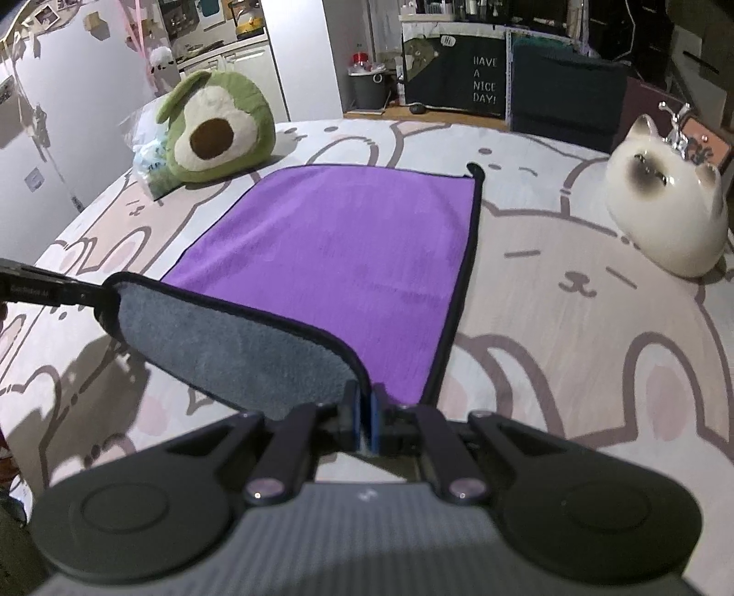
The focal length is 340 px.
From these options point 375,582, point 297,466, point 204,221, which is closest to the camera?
point 375,582

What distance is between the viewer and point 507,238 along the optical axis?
0.29 metres

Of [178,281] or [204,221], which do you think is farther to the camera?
[204,221]

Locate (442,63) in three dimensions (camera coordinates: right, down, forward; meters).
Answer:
(0.432, -1.411, 1.537)

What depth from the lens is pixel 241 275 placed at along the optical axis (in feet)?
0.98

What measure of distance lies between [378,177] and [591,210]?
249mm

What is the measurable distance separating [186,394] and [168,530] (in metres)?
0.22

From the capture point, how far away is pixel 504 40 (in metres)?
1.26

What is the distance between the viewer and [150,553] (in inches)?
1.32

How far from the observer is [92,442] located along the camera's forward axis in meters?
0.21

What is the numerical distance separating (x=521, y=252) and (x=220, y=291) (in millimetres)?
271

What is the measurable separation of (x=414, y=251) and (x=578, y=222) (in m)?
0.18

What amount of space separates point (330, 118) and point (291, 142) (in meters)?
1.81

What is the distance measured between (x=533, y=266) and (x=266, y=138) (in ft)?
1.29

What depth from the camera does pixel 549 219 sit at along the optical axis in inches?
11.94

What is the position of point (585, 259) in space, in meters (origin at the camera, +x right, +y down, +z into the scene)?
(0.200, -0.047, 0.264)

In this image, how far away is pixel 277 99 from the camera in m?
2.01

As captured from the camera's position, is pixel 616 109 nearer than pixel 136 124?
No

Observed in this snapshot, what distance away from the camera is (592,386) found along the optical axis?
0.19 metres

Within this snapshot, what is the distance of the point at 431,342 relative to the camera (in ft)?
0.75

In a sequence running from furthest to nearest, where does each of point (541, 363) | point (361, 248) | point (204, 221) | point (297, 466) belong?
point (204, 221) → point (361, 248) → point (541, 363) → point (297, 466)

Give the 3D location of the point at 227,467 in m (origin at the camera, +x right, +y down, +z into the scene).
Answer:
(-0.030, 0.034, 0.064)

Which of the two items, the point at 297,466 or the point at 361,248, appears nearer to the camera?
the point at 297,466
